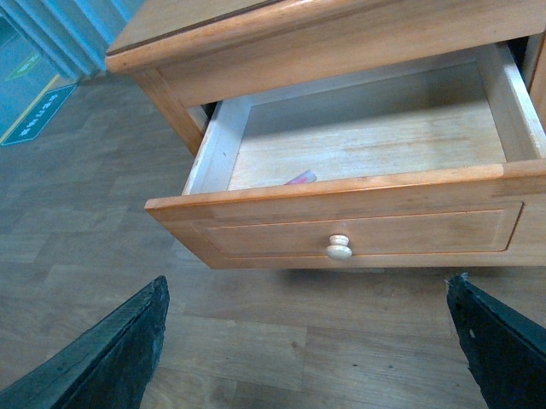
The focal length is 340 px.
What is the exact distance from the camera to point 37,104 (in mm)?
1833

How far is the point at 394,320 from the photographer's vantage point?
0.581m

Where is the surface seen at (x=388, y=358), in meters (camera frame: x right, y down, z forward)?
(0.188, 0.244, 0.551)

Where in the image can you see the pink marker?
(300, 178)

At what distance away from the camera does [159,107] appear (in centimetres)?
42.7

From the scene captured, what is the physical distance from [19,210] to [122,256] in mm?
642

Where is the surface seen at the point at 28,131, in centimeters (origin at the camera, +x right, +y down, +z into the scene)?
(-121.0, -38.3, 166.0)

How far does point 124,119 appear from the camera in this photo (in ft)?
4.444

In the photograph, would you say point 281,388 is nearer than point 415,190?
No

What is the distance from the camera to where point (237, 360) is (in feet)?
2.101

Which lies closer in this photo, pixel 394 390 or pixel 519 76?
pixel 519 76

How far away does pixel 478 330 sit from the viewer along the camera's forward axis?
8.5cm

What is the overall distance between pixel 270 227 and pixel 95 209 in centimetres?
93.4

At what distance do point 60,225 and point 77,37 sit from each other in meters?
1.034

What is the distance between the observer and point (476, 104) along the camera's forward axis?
0.403m

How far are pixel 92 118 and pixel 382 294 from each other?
4.685 feet

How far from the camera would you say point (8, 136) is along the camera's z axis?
1718mm

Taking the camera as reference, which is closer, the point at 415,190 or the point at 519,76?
the point at 415,190
